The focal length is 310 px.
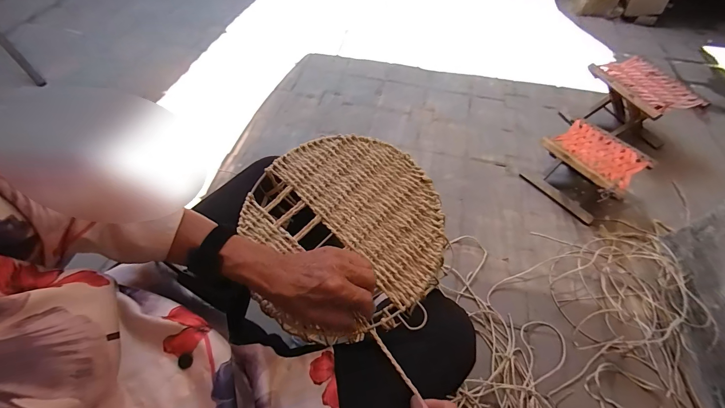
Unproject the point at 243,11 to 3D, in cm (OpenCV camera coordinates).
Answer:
(-75.3, -122.0, 197.4)

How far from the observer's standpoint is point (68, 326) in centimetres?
20.8

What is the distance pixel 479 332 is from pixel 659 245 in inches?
27.07

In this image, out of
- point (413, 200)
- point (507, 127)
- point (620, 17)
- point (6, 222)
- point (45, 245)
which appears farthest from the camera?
point (620, 17)

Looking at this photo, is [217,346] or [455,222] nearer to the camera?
[217,346]

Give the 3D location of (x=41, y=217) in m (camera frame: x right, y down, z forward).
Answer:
(-0.259, 0.011, 0.251)

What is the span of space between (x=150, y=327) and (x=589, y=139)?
1.288m

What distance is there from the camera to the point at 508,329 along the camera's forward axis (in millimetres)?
861

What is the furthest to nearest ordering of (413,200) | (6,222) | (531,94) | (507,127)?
(531,94) → (507,127) → (413,200) → (6,222)

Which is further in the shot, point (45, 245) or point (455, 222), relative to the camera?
point (455, 222)

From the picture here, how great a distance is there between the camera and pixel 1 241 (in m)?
0.227

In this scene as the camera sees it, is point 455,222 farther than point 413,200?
Yes

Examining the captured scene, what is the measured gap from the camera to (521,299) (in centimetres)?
92.1

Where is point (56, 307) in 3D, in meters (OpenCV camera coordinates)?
(-0.210, 0.071, 0.213)

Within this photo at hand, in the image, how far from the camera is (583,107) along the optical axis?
1.394m

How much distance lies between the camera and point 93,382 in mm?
200

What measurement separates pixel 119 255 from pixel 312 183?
0.240 meters

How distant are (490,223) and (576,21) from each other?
191.1 cm

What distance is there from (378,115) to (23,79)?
1901 mm

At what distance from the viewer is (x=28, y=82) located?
5.420 ft

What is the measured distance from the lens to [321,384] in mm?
354

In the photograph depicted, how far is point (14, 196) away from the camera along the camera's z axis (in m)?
0.237

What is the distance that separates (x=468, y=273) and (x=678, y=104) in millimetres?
1035
